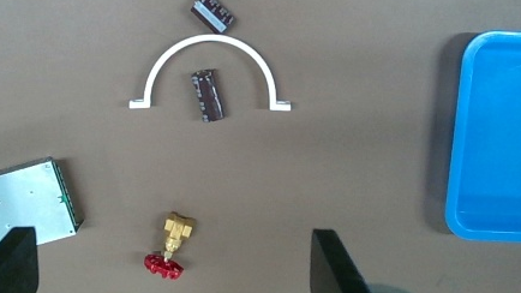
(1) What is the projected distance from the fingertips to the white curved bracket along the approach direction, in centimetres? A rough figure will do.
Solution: 41cm.
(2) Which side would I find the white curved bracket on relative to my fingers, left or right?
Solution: Left.
